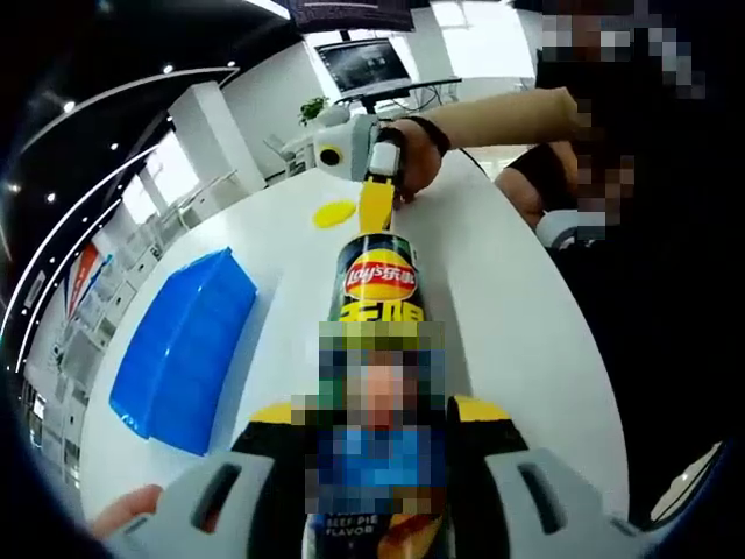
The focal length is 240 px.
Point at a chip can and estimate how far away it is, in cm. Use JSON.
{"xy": [376, 285], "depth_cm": 13.1}
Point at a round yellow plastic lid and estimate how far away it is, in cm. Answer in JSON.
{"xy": [332, 214], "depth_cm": 37.5}
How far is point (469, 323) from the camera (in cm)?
17.6
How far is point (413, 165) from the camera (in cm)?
24.9
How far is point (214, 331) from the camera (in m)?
0.20
